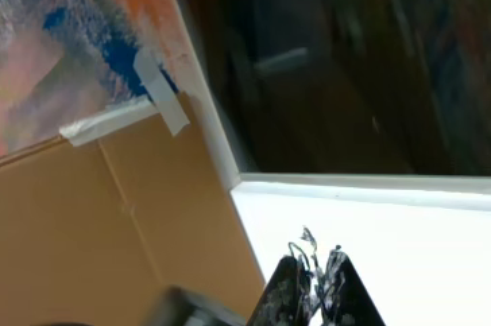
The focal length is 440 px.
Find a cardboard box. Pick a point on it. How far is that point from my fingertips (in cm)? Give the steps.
Where the fingertips would meet: at (305, 297), depth ~ 9.5 cm
Cardboard box: at (84, 225), depth ~ 83.9 cm
Forward = object depth - fingertip depth = 83.9 - 9.5 = 74.4 cm
Right of the fingertips ~ -42.7 cm
Down from the fingertips ~ 13.7 cm
Straight-line distance = sqrt(forward**2 + right**2 + down**2) = sqrt(74.4**2 + (-42.7)**2 + 13.7**2) = 86.9 cm
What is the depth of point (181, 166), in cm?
97.1
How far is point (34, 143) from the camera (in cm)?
80.6
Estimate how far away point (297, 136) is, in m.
1.081
